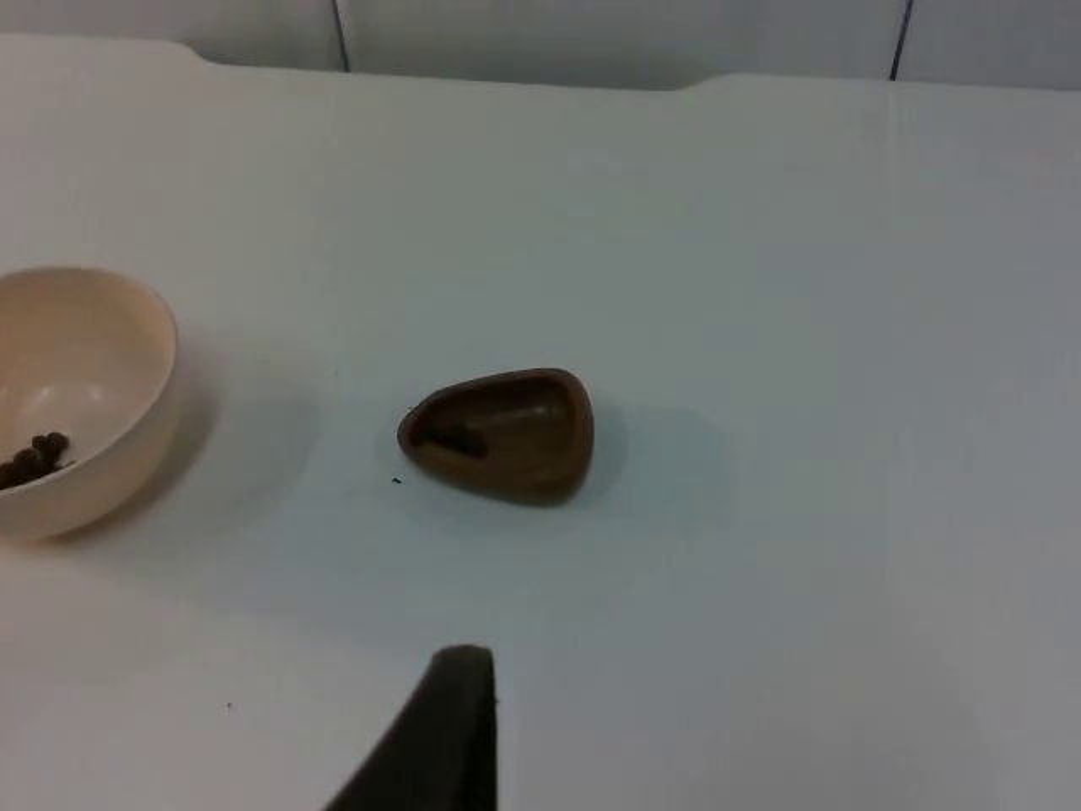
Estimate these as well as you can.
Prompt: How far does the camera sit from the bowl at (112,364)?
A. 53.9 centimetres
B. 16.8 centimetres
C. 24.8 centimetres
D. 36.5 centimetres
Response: A. 53.9 centimetres

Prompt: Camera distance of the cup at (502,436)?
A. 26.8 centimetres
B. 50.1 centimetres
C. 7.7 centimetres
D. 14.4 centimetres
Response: B. 50.1 centimetres

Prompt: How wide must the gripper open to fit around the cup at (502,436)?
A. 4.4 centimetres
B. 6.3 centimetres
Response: B. 6.3 centimetres

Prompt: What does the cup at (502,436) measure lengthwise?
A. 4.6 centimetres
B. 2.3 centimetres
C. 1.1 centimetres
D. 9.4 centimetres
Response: D. 9.4 centimetres

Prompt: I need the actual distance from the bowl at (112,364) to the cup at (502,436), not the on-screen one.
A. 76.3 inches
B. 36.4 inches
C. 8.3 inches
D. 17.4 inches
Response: C. 8.3 inches

